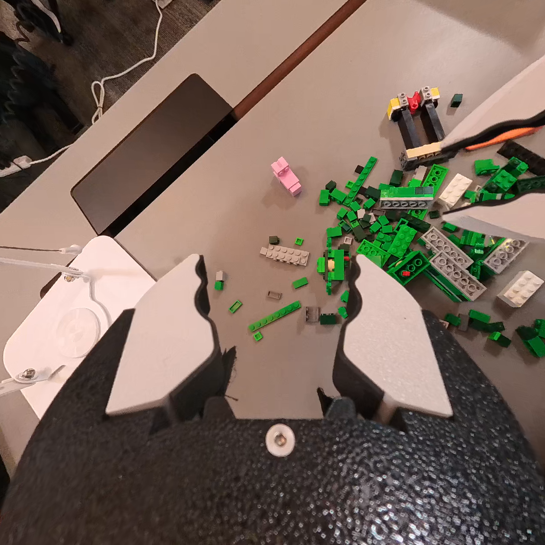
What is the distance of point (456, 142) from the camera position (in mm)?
133

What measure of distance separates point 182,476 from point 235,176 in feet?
1.029

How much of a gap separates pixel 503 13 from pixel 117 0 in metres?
2.164

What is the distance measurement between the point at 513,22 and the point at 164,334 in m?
0.467

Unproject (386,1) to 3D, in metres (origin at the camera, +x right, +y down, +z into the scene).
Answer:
(0.145, -0.344, 0.303)

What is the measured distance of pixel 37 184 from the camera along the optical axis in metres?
0.384

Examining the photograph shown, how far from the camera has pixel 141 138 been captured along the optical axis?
0.354 m

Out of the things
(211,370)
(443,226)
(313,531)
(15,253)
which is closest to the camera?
(313,531)

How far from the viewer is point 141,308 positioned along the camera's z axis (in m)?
0.089

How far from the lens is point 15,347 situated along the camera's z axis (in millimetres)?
338

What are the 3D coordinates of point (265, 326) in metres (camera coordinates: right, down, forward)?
(-0.008, 0.061, 0.276)

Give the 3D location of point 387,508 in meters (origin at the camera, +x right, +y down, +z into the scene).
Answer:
(0.020, 0.040, 0.041)

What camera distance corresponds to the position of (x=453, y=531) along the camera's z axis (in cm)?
3.9

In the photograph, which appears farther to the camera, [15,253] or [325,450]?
[15,253]

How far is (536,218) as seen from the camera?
0.356 feet

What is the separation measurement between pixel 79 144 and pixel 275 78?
0.310 metres

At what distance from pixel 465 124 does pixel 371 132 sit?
0.577 ft

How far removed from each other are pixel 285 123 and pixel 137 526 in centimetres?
35.6

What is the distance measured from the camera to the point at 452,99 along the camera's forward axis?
264mm

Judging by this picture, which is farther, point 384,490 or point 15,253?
point 15,253

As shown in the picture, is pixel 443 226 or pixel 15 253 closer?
pixel 443 226

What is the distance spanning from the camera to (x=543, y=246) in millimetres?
228

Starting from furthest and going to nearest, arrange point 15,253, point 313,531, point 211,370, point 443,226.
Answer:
point 15,253 → point 443,226 → point 211,370 → point 313,531
